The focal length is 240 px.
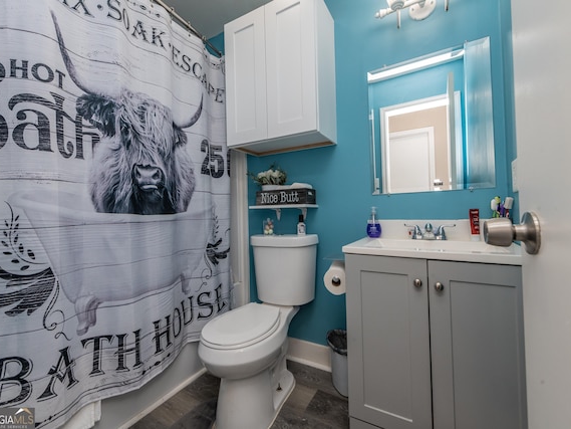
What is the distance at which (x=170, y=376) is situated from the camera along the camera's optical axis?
135cm

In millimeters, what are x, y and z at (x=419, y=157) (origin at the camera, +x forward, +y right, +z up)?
(1289, 734, 311)

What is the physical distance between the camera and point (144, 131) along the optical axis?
1191 millimetres

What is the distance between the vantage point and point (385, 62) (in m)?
1.35

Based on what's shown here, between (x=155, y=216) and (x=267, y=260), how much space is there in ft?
2.13

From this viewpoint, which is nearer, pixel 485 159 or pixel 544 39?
pixel 544 39

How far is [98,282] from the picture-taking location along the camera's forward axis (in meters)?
1.03

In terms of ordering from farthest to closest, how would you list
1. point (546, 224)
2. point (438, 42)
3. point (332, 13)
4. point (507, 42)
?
point (332, 13)
point (438, 42)
point (507, 42)
point (546, 224)

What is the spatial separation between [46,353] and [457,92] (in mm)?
2084

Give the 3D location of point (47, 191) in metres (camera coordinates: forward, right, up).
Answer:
(0.89, -0.86, 0.08)

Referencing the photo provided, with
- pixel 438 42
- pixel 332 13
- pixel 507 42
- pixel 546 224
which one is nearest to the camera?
pixel 546 224

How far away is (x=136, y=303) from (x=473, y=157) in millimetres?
1758

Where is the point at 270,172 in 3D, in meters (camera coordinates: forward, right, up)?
(1.60, -0.10, 0.28)

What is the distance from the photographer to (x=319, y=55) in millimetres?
1290

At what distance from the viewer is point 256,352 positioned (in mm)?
1010

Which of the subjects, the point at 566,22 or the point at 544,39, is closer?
the point at 566,22

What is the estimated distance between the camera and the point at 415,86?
130 centimetres

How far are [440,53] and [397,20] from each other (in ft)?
0.99

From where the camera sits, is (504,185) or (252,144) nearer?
(504,185)

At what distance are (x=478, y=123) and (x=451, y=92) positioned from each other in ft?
0.70

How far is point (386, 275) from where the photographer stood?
948mm

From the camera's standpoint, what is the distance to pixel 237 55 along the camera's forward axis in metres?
1.49

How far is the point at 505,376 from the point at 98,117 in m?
1.80
